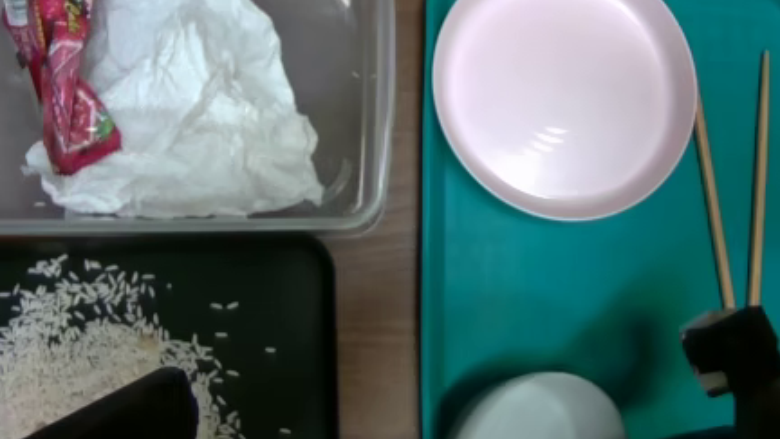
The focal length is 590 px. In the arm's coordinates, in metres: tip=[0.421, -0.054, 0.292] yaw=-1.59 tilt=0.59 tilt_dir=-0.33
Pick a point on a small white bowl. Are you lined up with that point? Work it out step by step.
Small white bowl: pixel (538, 432)
Going straight down, the gripper lands at: (384, 289)
Offset right in the image ≈ 0.094 m
Offset up in the image ≈ -0.083 m
Image right, in the arm's axes = (cos(yaw), sin(yaw)) = (cos(-1.59), sin(-1.59)) = (-0.019, -1.000)
Image up, in the arm's axes = (-sin(yaw), cos(yaw)) = (1.000, -0.019)
Move = offset right × image right + offset up × image up = 0.094 × (-0.019, -1.000) + (-0.083) × (1.000, -0.019) = (-0.085, -0.092) m
Target = tip + move = (0.421, -0.054) + (-0.085, -0.092) = (0.336, -0.146) m
Distance to move = √((-0.085)² + (-0.092)²) = 0.125 m
Lined up (within 0.02 m)? 0.125 ≥ 0.02, so no
